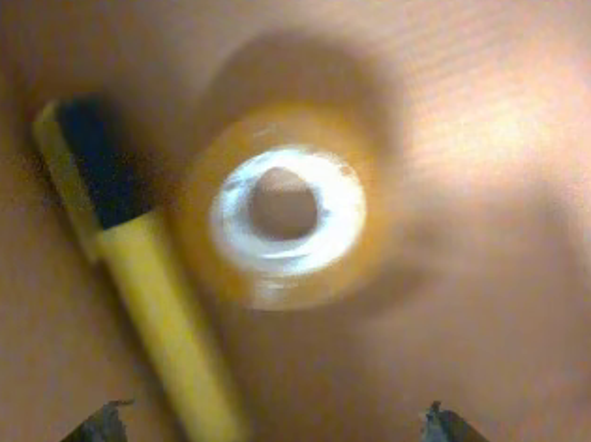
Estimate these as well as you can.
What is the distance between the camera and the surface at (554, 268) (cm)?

approx. 18.2cm

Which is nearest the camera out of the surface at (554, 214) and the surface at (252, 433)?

the surface at (554, 214)

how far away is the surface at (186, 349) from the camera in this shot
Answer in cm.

approx. 17.9cm

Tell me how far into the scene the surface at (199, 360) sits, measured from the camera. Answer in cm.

approx. 18.1cm

